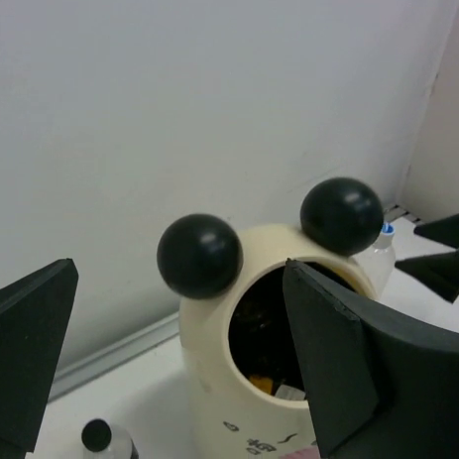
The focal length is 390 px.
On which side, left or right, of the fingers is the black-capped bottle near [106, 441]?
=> Left, as far as I can tell.
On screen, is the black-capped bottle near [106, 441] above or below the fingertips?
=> The black-capped bottle near [106, 441] appears below the fingertips in the photo.
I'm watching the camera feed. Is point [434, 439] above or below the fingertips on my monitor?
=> In the photo, point [434, 439] is below the fingertips.
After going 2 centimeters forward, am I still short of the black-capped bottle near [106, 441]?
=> no
